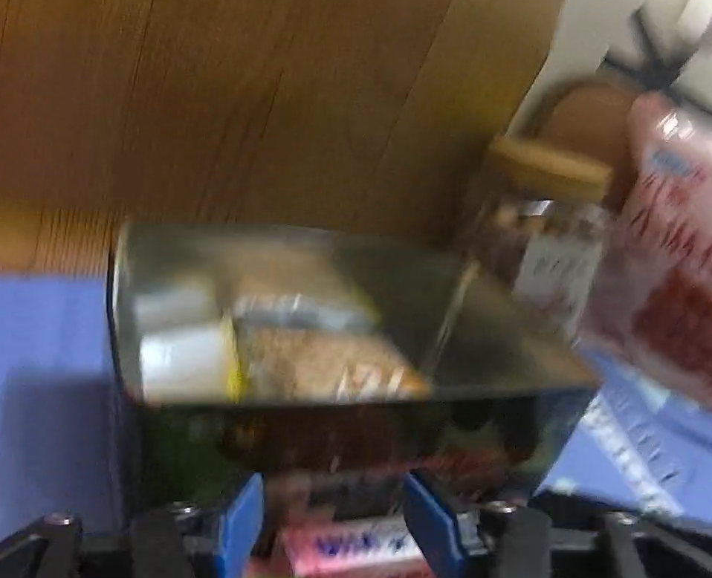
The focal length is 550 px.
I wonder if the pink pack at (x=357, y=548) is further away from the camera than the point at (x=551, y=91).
nope

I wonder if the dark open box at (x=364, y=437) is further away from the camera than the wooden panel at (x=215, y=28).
nope

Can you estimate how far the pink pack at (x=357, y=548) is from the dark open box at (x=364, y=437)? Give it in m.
~0.048m

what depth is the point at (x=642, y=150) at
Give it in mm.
~421mm

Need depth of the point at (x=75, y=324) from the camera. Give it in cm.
~27.9cm

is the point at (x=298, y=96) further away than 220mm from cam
yep

